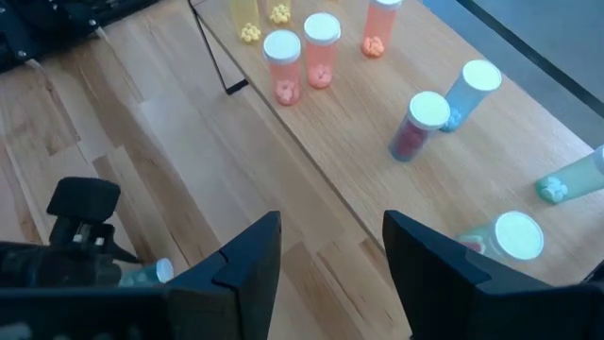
I'd like to know which is nearer the camera: the spot at pixel (231, 126) or the spot at pixel (413, 273). Answer in a sentence. -> Checking the spot at pixel (231, 126) against the spot at pixel (413, 273), the one with less depth is the spot at pixel (413, 273).
I'd like to know which is nearer the camera: the spot at pixel (17, 133) or the spot at pixel (481, 235). Answer in a sentence. -> Checking the spot at pixel (17, 133) against the spot at pixel (481, 235), the one with less depth is the spot at pixel (481, 235).
I'd like to know which is nearer the camera: the spot at pixel (7, 255) or the spot at pixel (143, 240). Answer in a sentence. -> Checking the spot at pixel (7, 255) against the spot at pixel (143, 240), the one with less depth is the spot at pixel (7, 255).
Where along the depth axis is the spot at pixel (114, 132), counting from the camera? Answer in a sentence. -> Along the camera's viewing axis, the spot at pixel (114, 132) is 42.3 cm out.
How far would I have to move to get from the spot at pixel (481, 235) to the spot at pixel (17, 133) in a straight line? Answer in a sentence. -> The real-world distance between the spot at pixel (481, 235) and the spot at pixel (17, 133) is approximately 57.1 cm.
Between the spot at pixel (114, 132) and the spot at pixel (413, 273), what's the distance? Answer in a sentence. -> The straight-line distance between the spot at pixel (114, 132) and the spot at pixel (413, 273) is 46.0 cm.
